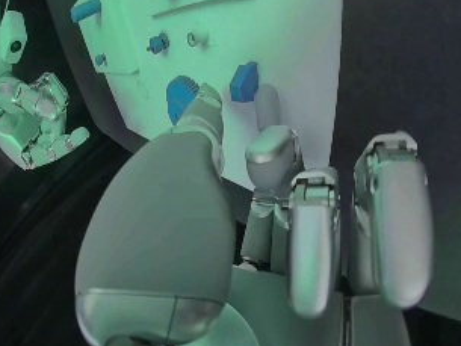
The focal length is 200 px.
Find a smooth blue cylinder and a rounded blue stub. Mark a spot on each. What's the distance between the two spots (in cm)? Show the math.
Smooth blue cylinder: at (91, 6), depth ~ 19.4 cm
Rounded blue stub: at (182, 89), depth ~ 20.0 cm
Offset in the image plane ~ 15.7 cm
Depth offset = 20.0 - 19.4 = 0.6 cm
Straight-line distance = sqrt(offset in the image plane**2 + depth offset**2) = sqrt(15.7**2 + 0.6**2) = 15.7 cm
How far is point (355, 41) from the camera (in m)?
0.10
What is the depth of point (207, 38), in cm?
16.1
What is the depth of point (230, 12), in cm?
13.7
